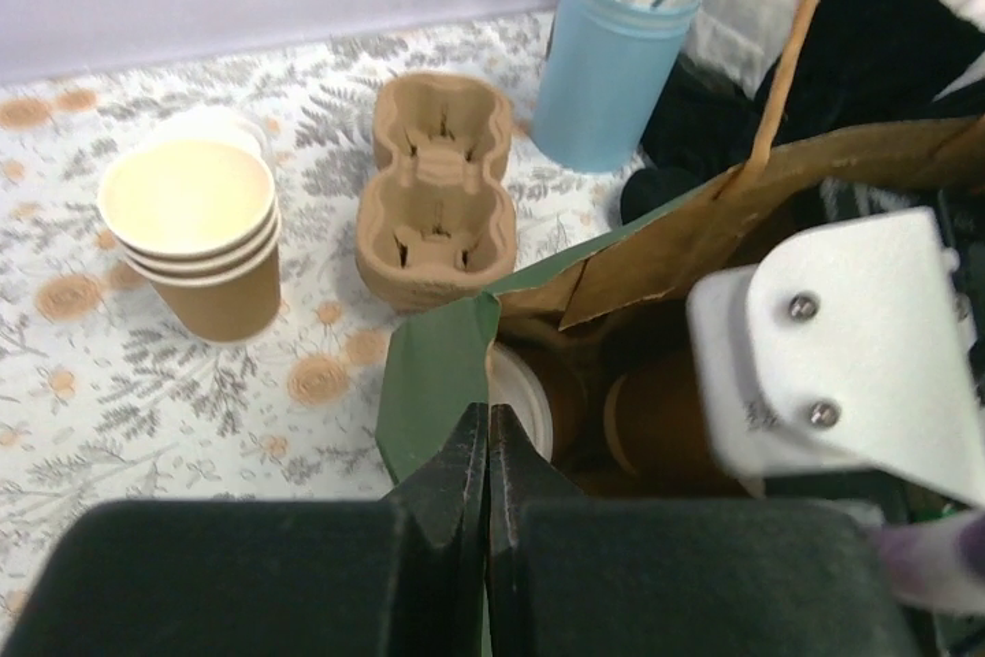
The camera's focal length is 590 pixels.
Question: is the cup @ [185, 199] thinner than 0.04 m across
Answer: no

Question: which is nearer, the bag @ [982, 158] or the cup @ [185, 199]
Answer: bag

